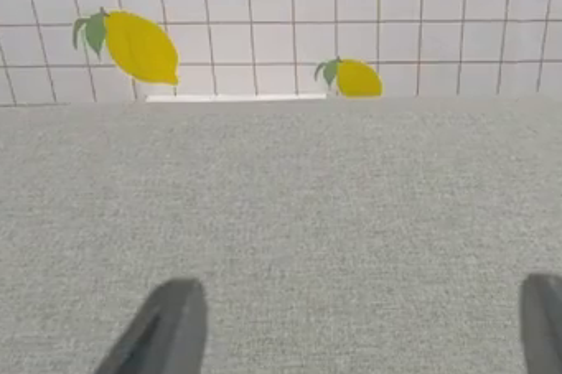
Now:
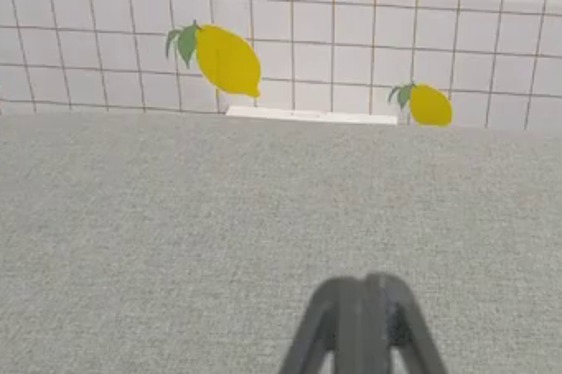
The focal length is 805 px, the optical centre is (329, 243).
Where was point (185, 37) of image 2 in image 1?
[93, 25]
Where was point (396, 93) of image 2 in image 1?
[322, 69]
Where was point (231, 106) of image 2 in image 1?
[149, 95]
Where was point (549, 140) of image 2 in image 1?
[485, 103]
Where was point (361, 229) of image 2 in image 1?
[289, 214]
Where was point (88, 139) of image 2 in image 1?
out of view
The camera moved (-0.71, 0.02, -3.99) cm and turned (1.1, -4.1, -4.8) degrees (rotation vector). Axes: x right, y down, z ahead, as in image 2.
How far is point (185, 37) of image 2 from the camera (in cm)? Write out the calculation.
In image 1: (93, 25)
Lens distortion: small
With the camera's turn undone = (93, 25) rotated by (-1.1, 4.1, 4.8) degrees = (173, 29)
Disparity in x = 173 - 185 = -12 px
Pixels from centre = 173 - 329 = -156 px
Depth = (focal length * move right - pixels from centre * move ahead) / disparity = (805 * (-0.71) - (-156) * (-3.99)) / (-12) = (-571.55 - 622.44) / (-12) = -1193.99 / (-12) = 99.5 cm
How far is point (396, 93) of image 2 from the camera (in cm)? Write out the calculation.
In image 1: (322, 69)
Lens distortion: small
With the camera's turn undone = (322, 69) rotated by (-1.1, 4.1, 4.8) degrees = (393, 87)
Disparity in y = 87 - 93 = -6 px, too small to triangulate
Depth: about 100.8 cm
